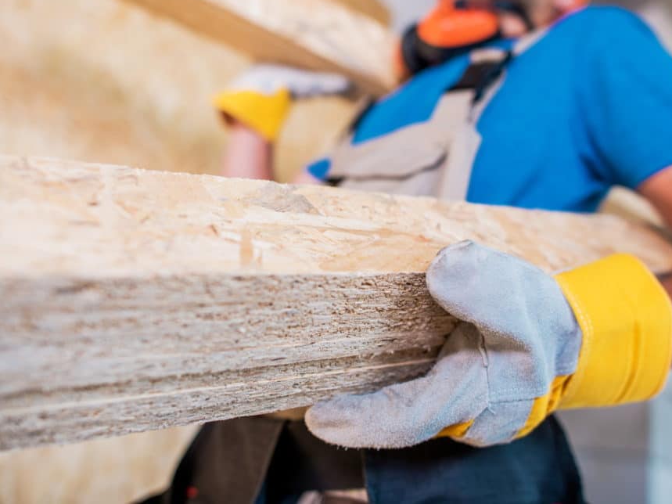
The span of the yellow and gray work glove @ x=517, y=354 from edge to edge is 12.9 cm.
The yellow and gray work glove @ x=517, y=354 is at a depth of 37.7 cm.
